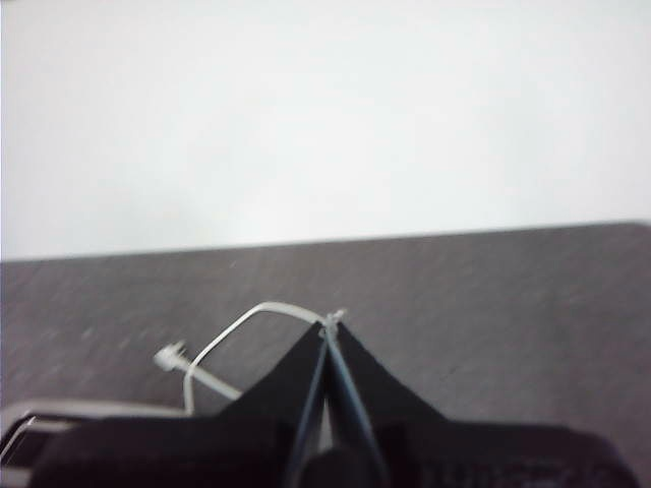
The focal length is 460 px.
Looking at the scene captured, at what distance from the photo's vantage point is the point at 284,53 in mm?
652

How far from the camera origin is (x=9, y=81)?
0.728 metres

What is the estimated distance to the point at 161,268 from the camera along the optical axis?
893mm

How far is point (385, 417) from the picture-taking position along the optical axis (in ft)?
0.262

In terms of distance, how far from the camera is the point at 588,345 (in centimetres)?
63.6

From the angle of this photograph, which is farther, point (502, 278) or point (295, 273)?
point (295, 273)

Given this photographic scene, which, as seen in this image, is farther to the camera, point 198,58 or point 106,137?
point 106,137

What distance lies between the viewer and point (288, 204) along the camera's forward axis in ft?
2.718

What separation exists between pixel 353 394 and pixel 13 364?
2.854ft

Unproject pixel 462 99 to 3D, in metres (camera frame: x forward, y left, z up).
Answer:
(0.668, -0.187, 0.208)

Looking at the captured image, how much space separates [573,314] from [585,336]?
40 mm

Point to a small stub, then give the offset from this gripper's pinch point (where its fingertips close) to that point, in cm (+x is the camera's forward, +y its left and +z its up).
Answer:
(168, 356), offset (58.0, 25.3, -14.5)

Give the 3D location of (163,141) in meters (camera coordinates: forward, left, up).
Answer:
(0.770, 0.285, 0.169)

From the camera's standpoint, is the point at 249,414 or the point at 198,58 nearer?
the point at 249,414

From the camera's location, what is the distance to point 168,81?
0.700 metres

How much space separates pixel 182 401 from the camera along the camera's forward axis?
661 millimetres

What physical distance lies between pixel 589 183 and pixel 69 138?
2.832 feet

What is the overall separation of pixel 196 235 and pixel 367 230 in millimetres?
337
